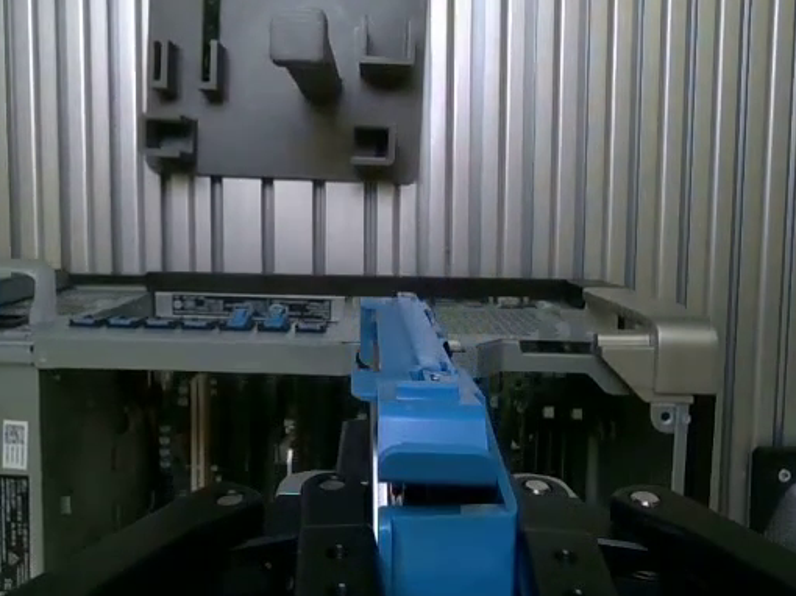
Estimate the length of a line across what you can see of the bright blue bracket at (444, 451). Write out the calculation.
Actual size ≈ 2.1 cm
Edge pixels: (378, 462), (495, 443)
Size in the image = √((495 − 378)² + (462 − 443)²) = 119 px
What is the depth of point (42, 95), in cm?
46.3
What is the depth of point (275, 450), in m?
0.46
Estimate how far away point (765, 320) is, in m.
0.47
